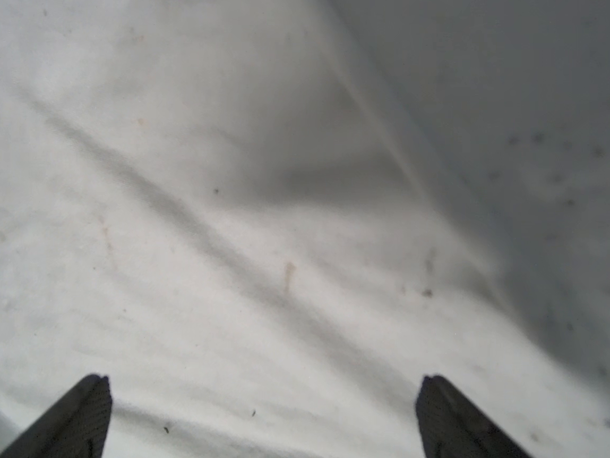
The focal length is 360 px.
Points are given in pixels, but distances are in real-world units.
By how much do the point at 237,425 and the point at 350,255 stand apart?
98 mm

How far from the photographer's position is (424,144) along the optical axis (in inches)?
4.59

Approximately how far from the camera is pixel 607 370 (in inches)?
4.97

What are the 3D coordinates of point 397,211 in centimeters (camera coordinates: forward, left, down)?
(12.5, -3.0, -0.6)

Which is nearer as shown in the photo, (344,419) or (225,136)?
(225,136)

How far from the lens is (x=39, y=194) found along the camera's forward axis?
162 mm

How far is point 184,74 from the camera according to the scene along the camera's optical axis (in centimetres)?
12.6

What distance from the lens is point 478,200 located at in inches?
4.67

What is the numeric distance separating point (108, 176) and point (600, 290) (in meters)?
0.181

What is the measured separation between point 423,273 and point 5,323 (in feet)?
0.756

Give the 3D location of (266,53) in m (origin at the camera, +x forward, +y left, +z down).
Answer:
(0.118, 0.014, -0.057)

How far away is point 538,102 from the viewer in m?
0.106

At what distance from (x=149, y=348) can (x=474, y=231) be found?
0.492 ft

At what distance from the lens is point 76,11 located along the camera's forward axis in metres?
0.128

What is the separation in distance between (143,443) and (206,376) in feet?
0.215

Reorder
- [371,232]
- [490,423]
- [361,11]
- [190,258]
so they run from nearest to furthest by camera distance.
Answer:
[490,423], [361,11], [371,232], [190,258]

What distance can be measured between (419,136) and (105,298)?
0.517 ft

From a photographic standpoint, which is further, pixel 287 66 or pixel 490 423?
pixel 287 66

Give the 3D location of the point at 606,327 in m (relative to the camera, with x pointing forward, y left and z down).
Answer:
(0.122, -0.090, 0.027)

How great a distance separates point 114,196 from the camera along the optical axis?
5.94 inches

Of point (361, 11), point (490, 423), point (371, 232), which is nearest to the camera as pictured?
point (490, 423)

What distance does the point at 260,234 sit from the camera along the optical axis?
0.459ft

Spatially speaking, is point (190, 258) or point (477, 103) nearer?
point (477, 103)
